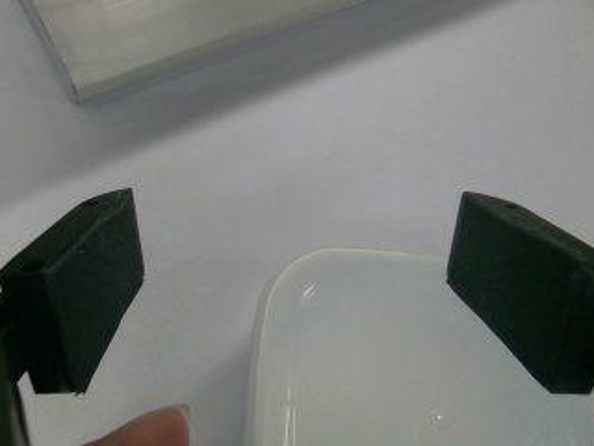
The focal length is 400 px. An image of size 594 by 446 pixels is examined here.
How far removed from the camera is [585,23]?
0.335 meters

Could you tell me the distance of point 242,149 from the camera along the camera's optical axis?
237 millimetres

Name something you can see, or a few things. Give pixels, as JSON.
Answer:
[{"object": "white tray", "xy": [422, 361]}]

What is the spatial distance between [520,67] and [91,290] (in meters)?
0.330

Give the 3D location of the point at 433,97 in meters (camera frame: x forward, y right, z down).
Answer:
(0.278, 0.092, -0.085)

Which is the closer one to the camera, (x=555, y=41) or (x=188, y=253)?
(x=188, y=253)

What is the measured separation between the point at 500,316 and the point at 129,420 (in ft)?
0.524

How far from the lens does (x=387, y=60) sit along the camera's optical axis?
0.932 ft

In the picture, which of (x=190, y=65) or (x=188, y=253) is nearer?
(x=188, y=253)

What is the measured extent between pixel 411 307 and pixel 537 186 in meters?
0.167

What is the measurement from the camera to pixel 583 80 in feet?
1.014

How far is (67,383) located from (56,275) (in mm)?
21

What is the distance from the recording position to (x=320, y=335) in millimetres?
140

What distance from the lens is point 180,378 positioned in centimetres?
18.5

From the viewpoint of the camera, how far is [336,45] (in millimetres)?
282

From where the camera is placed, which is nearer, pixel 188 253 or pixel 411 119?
pixel 188 253

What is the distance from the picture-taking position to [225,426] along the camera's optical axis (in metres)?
0.180

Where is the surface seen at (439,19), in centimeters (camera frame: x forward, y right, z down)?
(30.9, 10.6, -15.3)
